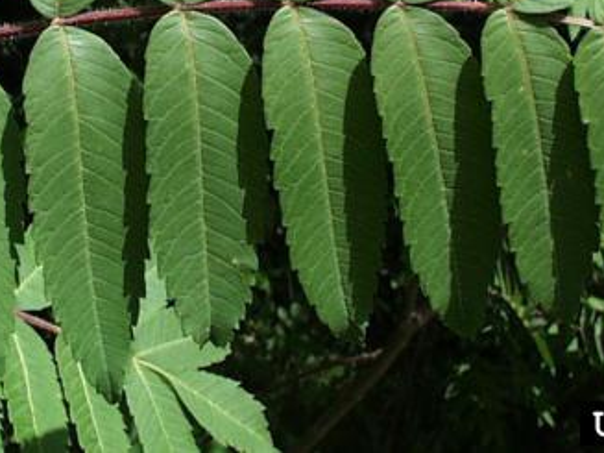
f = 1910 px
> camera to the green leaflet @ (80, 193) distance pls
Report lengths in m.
Around 0.539 m.
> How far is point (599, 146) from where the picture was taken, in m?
I'd say 0.552 m.
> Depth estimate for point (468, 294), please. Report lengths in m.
It's roughly 0.554 m from the lens.
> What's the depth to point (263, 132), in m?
That's 0.559 m.
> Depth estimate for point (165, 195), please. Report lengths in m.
It's about 0.539 m away.
